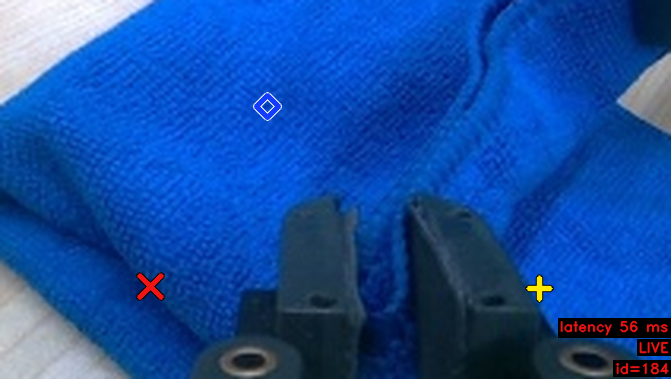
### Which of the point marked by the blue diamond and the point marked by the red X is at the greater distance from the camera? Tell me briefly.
The point marked by the blue diamond, by depth.

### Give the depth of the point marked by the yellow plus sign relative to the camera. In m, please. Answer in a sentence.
Its depth is about 0.164 m.

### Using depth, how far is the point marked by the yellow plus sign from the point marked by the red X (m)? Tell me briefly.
Roughly 0.091 m in a straight line.

